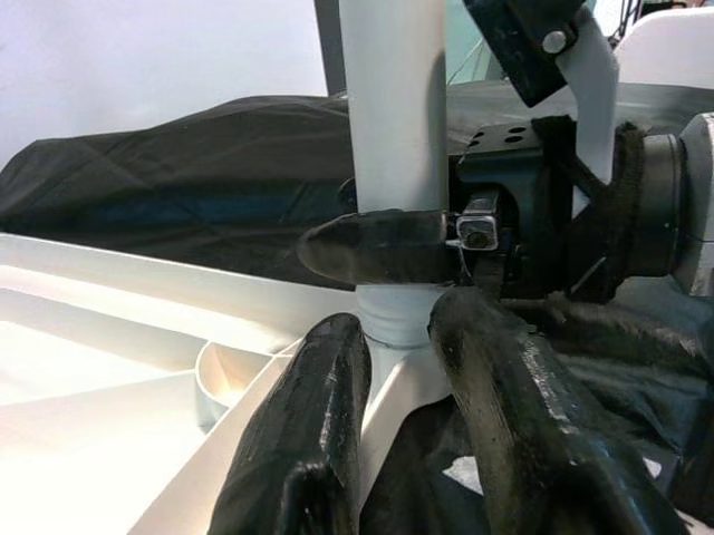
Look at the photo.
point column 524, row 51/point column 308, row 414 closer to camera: point column 308, row 414
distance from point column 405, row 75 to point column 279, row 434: 11 cm
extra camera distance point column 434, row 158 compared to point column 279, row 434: 9 cm
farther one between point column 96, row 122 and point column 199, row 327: point column 96, row 122
